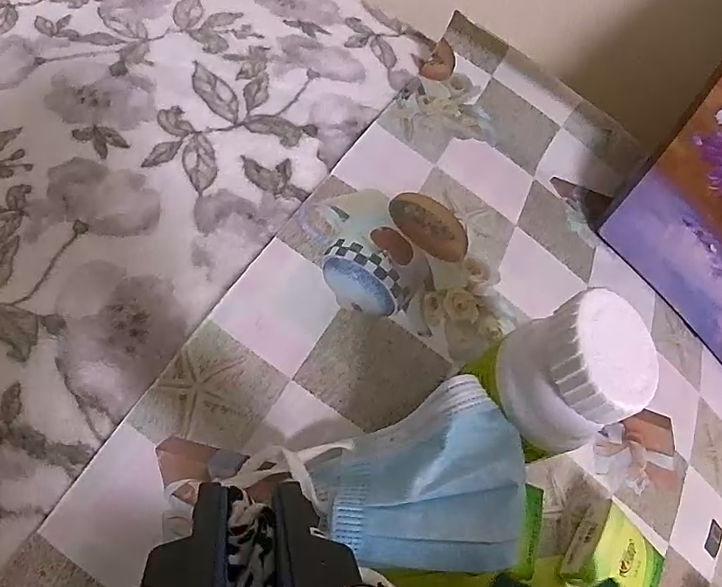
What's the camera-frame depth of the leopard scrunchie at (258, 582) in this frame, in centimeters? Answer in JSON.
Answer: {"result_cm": 10.2}
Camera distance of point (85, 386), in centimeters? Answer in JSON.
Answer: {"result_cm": 20.9}
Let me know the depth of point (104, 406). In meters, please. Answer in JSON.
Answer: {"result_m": 0.208}
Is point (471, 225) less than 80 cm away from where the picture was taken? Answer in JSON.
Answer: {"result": true}
